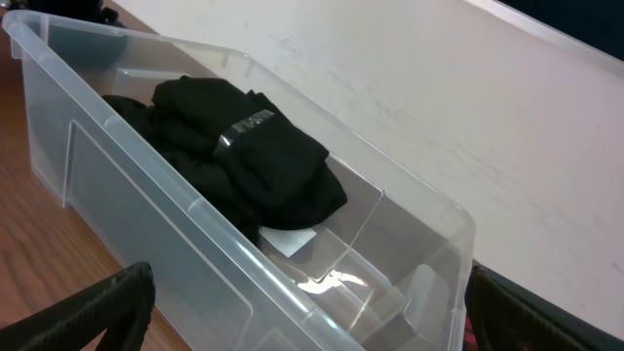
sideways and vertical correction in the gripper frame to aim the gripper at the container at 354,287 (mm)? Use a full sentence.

To line the gripper up with the container at 354,287 in its own frame, it should move 51 millimeters right and 200 millimeters down.

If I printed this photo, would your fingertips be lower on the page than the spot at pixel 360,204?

Yes.

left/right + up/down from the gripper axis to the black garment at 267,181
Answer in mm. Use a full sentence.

The in-plane displacement from the gripper axis to the black garment at 267,181 amounts to 42 millimeters left and 63 millimeters down.

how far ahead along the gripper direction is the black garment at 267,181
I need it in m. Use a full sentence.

The approach-axis offset between the TCP and the black garment at 267,181 is 0.204 meters.

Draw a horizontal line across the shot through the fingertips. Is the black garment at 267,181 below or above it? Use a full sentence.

In the shot, the black garment at 267,181 is above the fingertips.

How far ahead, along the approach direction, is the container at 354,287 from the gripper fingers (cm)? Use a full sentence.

The container at 354,287 lies ahead of the gripper tips, along the gripper axis, by 20.8 centimeters.

